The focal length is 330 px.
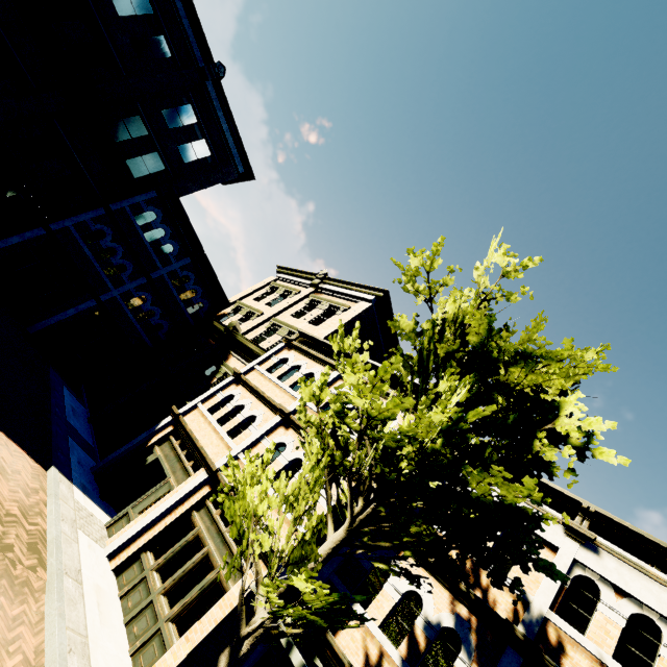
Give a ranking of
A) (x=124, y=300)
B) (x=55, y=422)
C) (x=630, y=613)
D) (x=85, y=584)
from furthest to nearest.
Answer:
(x=124, y=300) > (x=55, y=422) > (x=85, y=584) > (x=630, y=613)

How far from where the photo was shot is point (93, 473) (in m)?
11.9

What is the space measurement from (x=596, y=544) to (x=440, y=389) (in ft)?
20.8

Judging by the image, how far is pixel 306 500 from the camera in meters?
5.38

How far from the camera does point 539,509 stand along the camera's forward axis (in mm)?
8609

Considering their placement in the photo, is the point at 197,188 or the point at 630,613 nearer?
the point at 630,613

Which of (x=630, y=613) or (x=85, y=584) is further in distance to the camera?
(x=85, y=584)

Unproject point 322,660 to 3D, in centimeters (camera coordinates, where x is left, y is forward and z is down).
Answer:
(25, 752, 737)

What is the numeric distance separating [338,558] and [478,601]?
346 cm

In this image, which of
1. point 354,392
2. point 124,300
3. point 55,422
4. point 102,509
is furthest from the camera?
point 124,300

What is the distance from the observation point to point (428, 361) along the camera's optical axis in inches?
261

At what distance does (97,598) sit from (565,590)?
10.4 metres

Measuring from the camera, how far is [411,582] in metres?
5.16

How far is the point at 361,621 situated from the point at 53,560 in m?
6.36

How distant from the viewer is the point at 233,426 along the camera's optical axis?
1215 centimetres

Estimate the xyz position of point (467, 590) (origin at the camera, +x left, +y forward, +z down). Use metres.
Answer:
(-3.06, 7.61, 5.86)

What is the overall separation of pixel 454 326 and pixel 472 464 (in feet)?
8.79

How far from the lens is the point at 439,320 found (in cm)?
703

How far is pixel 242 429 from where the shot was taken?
1212cm

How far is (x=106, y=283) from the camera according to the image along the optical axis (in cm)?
1852

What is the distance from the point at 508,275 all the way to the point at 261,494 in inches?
229

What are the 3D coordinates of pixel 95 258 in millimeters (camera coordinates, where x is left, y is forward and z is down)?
(12887, 18047, -4032)

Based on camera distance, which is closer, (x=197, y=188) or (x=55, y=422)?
(x=55, y=422)
